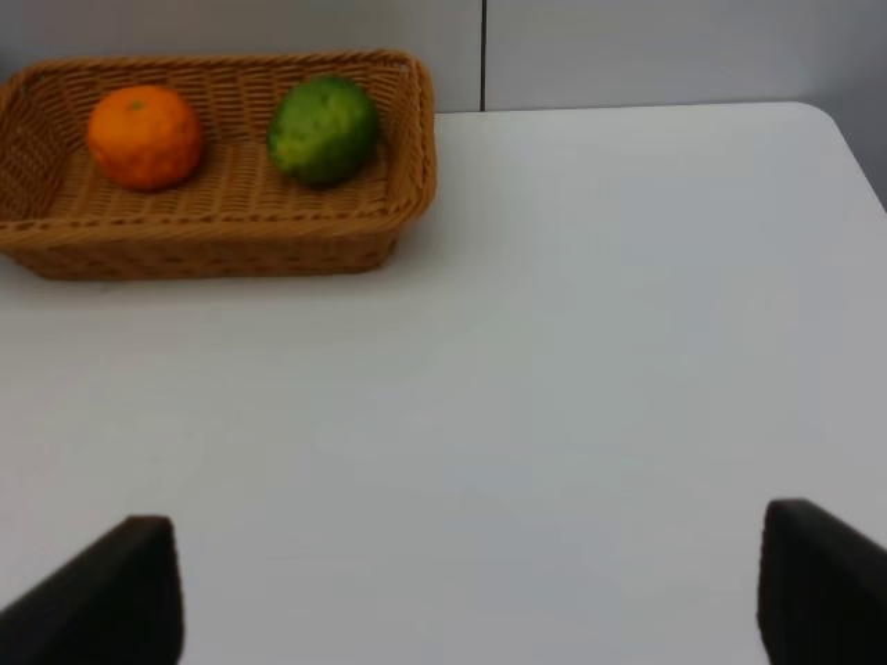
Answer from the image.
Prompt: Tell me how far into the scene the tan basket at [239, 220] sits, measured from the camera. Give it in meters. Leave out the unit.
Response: 0.492

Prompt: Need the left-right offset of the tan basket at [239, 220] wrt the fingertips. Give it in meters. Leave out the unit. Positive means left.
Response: +0.122

